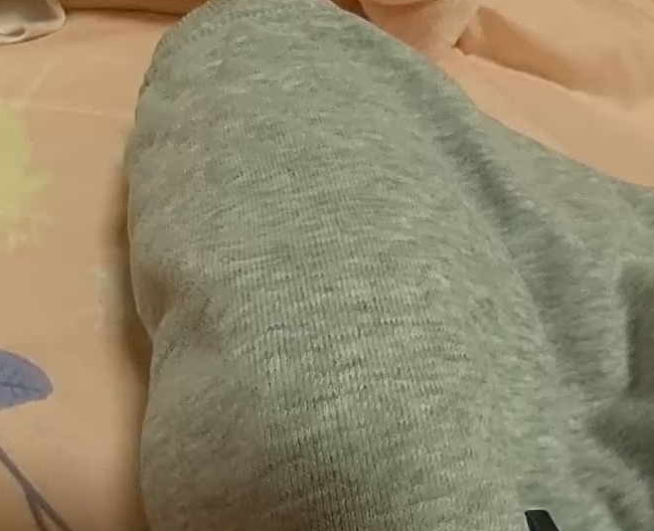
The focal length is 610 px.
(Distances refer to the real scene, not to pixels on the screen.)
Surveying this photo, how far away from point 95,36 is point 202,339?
0.23 metres

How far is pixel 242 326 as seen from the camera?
95 millimetres

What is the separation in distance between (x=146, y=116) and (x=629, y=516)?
0.15m

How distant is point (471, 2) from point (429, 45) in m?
0.03

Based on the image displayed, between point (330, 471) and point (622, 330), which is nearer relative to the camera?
point (330, 471)

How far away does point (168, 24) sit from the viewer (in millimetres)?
292

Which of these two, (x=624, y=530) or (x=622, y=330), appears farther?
(x=622, y=330)

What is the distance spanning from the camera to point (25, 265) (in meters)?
0.17

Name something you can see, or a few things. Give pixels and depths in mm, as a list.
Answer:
- grey knit garment (386, 319): 93 mm

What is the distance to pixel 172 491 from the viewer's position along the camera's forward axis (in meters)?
0.09

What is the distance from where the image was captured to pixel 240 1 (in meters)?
0.17

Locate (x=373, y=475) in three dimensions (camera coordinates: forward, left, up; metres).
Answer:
(0.077, -0.006, -0.027)

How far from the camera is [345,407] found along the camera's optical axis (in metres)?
0.08

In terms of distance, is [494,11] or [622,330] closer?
[622,330]

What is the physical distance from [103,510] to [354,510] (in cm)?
8.2

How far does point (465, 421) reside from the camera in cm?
8.7

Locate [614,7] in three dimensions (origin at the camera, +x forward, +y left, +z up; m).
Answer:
(0.425, -0.223, 0.216)

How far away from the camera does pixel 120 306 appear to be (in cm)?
16.7
